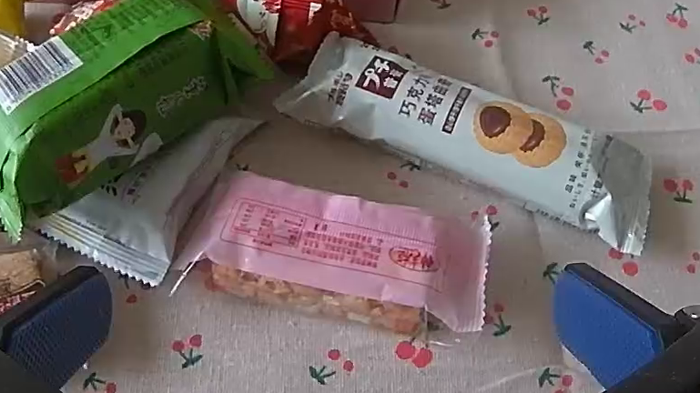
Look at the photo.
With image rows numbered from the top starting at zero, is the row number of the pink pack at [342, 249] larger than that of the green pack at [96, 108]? yes
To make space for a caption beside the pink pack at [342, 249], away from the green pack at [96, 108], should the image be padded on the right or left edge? right
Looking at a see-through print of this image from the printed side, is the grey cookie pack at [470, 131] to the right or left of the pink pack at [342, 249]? right
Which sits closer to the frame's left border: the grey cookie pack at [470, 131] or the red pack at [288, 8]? the red pack
